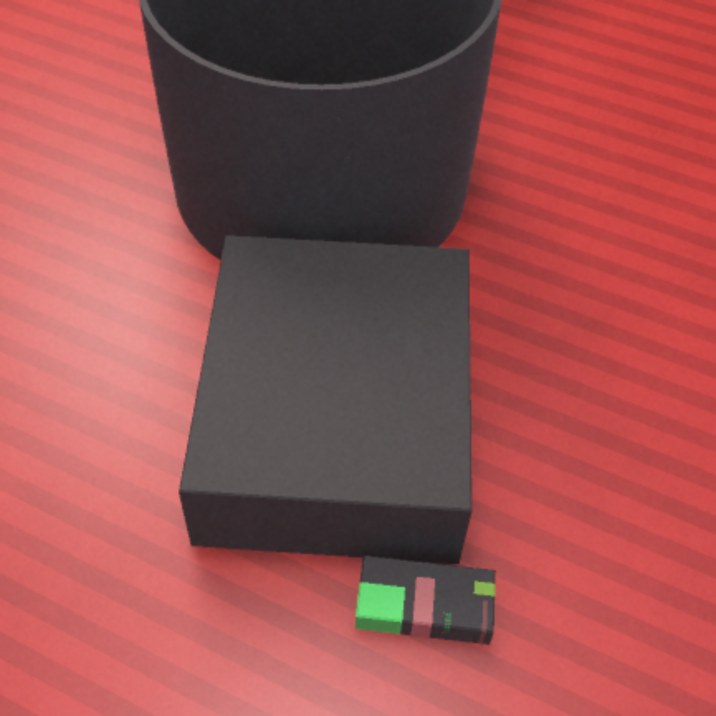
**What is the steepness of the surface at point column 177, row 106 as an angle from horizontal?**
~89°

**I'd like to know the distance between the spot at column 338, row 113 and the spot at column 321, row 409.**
~12.4 cm

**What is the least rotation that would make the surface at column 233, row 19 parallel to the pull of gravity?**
~1°

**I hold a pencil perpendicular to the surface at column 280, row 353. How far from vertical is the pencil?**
~0°

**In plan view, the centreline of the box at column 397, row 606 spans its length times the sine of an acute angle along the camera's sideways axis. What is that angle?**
~86°

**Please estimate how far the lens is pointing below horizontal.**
~52°

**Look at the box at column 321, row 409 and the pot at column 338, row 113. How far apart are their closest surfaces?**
~1.0 cm

